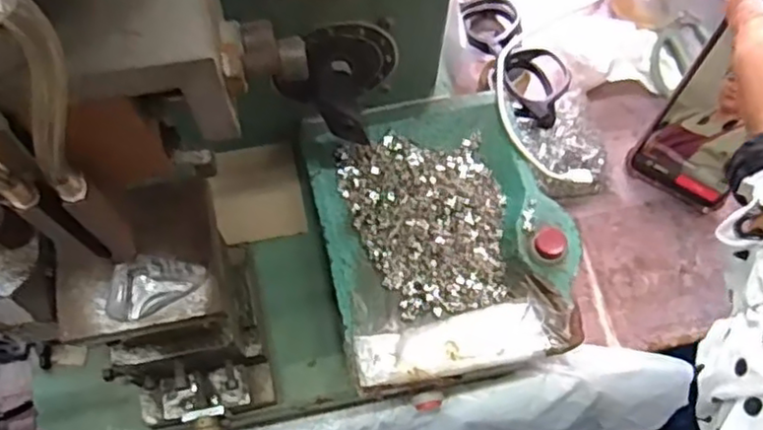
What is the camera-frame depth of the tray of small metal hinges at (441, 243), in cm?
44.1
